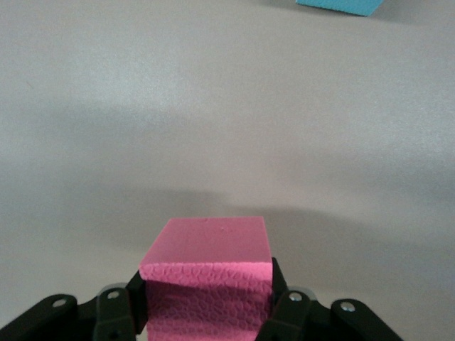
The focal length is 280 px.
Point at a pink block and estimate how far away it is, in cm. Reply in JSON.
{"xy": [206, 268], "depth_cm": 11.9}
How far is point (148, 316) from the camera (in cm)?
12.7
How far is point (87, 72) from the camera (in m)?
0.26
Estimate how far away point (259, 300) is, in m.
0.12
